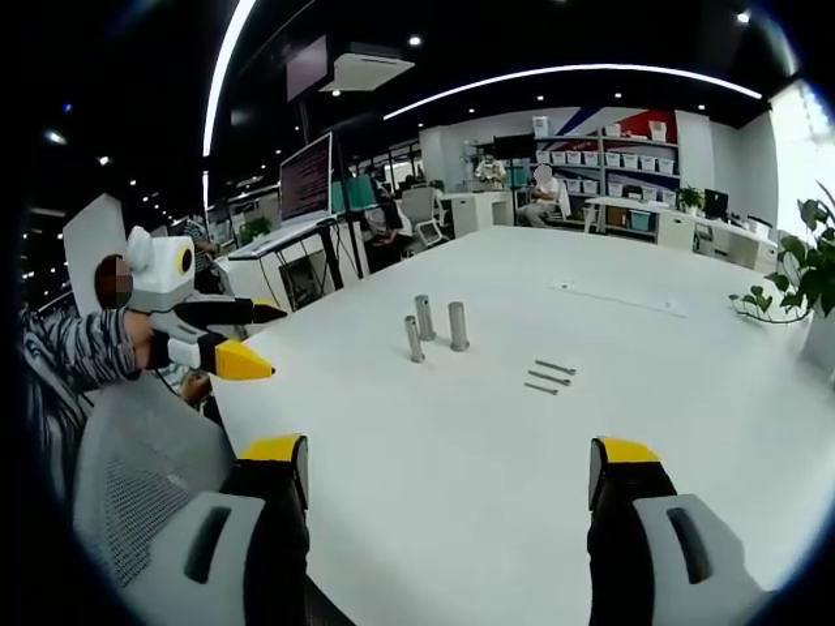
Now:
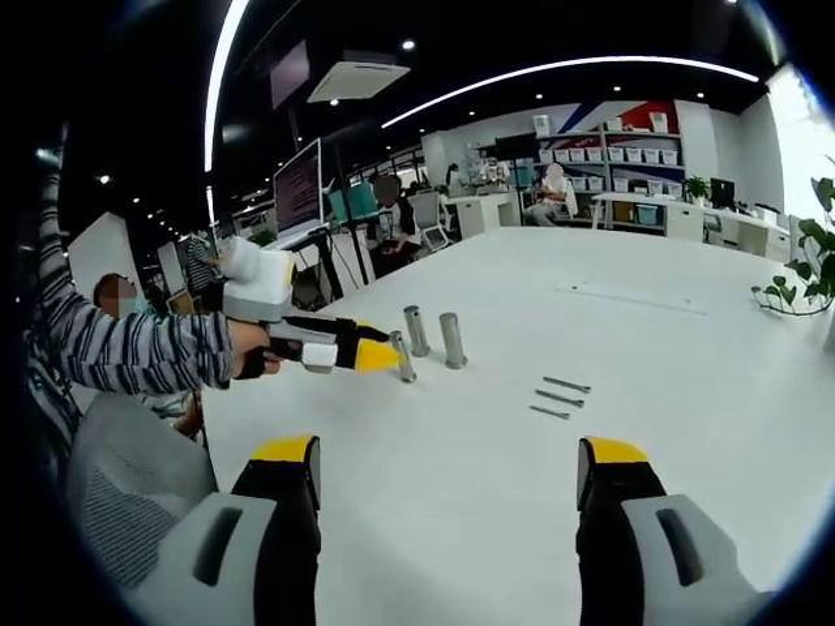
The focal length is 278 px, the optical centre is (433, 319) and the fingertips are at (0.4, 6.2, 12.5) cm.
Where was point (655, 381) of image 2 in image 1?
[634, 370]
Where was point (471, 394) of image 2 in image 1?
[474, 375]
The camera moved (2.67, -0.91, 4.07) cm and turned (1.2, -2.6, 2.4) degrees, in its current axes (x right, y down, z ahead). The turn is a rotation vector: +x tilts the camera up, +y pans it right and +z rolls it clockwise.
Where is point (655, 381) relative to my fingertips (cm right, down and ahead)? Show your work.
Same point in image 1: (634, 370)
Lens distortion: too large to triangulate
Depth by eye ≈ 21.7 cm
Right of the camera ≈ 23.3 cm
Down from the camera ≈ 6.5 cm
From the fingertips = (right, down, depth) - fingertips = (23.3, 6.5, 21.7) - (0.4, 6.2, 12.5) = (22.9, 0.3, 9.2) cm
Is that point where the fingertips would close? no
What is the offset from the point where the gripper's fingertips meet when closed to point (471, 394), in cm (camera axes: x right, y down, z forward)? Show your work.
Same point in image 1: (474, 375)
Lens distortion: small
Without the rotation = (474, 375) rotated by (-1.2, 2.6, -2.4) degrees = (490, 379)
Shift in x = 490 - 471 = 19 px
Pixels from centre = 490 - 433 = 57 px
Depth = (focal length * move right - pixels from centre * move ahead) / shift = (278 * 2.67 - 57 * 4.07) / 19 = (742.26 - 231.99) / 19 = 510.27 / 19 = 26.9 cm
Right of the camera ≈ 3.8 cm
Down from the camera ≈ 7.5 cm
From the fingertips = (right, down, depth) - fingertips = (3.8, 7.5, 26.9) - (0.4, 6.2, 12.5) = (3.4, 1.3, 14.4) cm
Is that point where the fingertips would close? no
